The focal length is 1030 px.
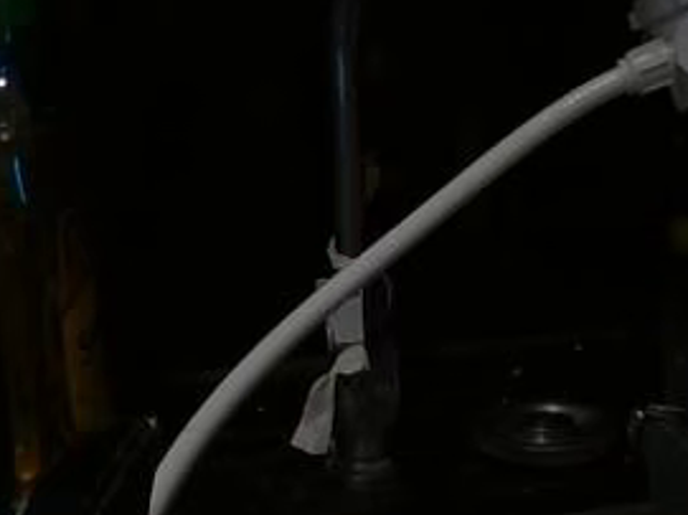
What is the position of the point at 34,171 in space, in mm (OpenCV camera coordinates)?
(-149, -42, 489)

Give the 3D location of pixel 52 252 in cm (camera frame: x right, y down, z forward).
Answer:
(-14.3, -0.4, 49.7)

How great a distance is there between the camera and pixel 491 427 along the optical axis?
23.85 inches

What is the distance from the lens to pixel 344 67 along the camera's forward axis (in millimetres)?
523

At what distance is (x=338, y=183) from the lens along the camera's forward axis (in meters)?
0.54

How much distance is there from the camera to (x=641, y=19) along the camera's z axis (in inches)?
18.81

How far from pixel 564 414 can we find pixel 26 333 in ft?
1.01

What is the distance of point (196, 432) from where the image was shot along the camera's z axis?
15.95 inches

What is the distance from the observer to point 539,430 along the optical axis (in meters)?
0.59

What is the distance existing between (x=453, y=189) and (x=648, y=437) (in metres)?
0.35

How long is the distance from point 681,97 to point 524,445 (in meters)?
0.22

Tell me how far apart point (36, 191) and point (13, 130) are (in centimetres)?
3.1

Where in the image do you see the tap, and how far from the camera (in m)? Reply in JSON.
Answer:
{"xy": [349, 82], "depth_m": 0.526}

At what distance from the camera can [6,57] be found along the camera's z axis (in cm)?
49.2

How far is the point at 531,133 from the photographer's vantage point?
0.45 m
